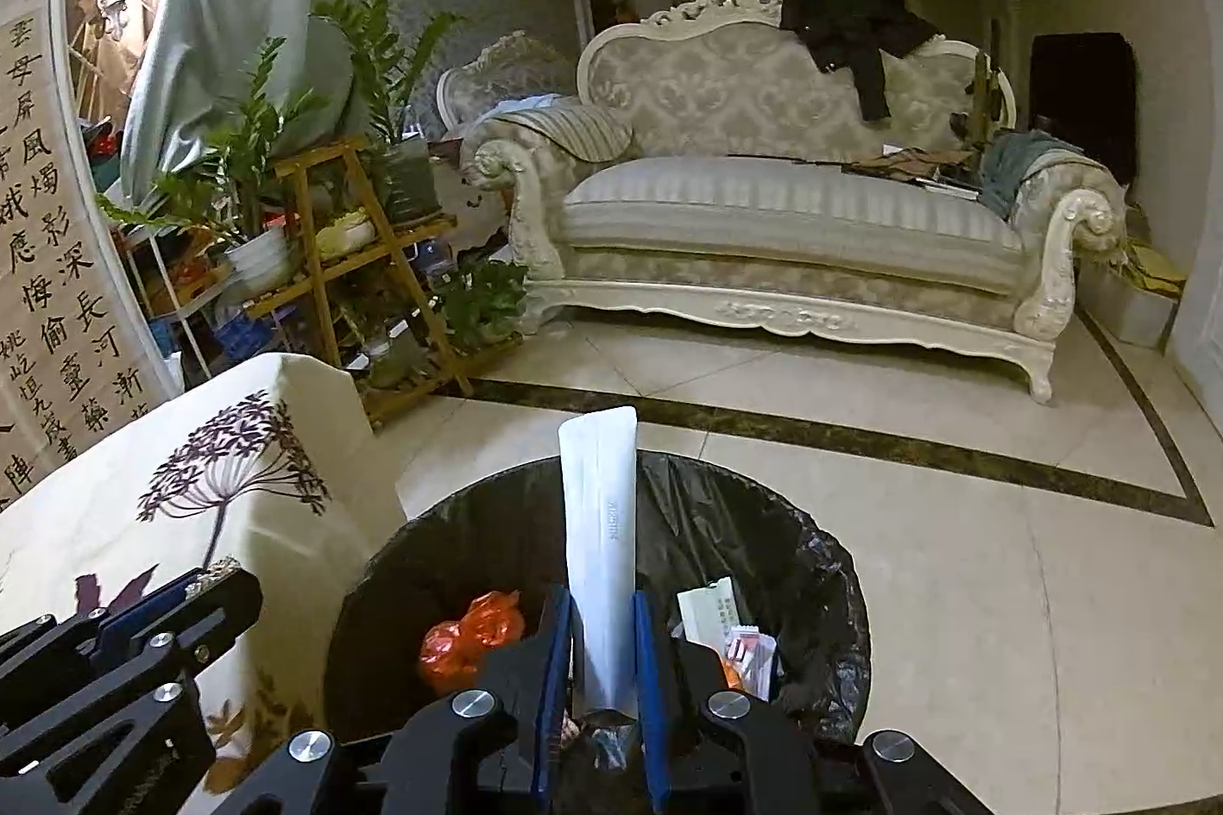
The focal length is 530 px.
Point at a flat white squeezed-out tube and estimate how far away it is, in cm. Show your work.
Position in the image: (600, 536)
Opposite edges: (566, 561), (635, 561)
Size in the image = 635 - 566 = 69 px
Actual size ≈ 1.6 cm
Distance = focal length * actual size / size in the image = 530 * 1.6 / 69 = 12.3 cm
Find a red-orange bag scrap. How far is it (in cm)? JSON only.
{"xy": [469, 635], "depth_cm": 29.6}
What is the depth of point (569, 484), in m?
0.141
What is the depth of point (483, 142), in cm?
131.7
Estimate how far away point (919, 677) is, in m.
0.698
